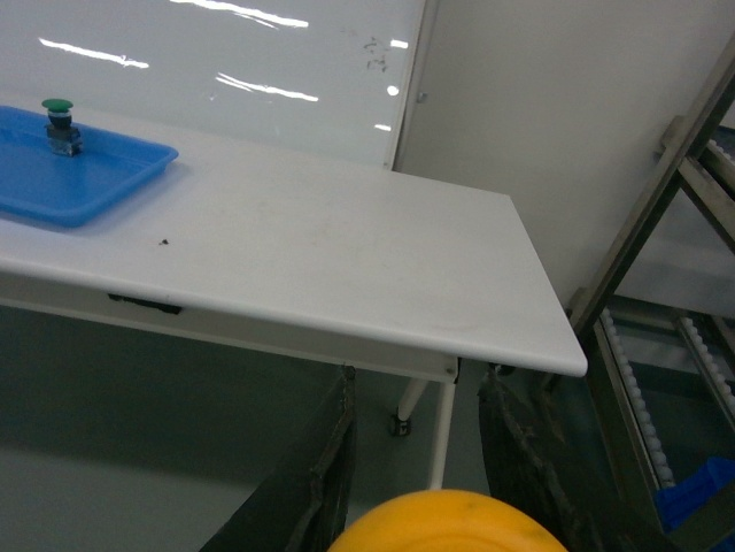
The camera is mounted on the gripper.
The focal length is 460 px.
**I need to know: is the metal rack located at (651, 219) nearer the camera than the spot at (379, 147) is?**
no

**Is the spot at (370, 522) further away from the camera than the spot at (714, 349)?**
no

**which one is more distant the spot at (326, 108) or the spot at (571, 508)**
the spot at (326, 108)

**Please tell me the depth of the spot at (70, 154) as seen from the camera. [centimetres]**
69.5 cm

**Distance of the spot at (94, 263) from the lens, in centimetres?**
51.8 cm

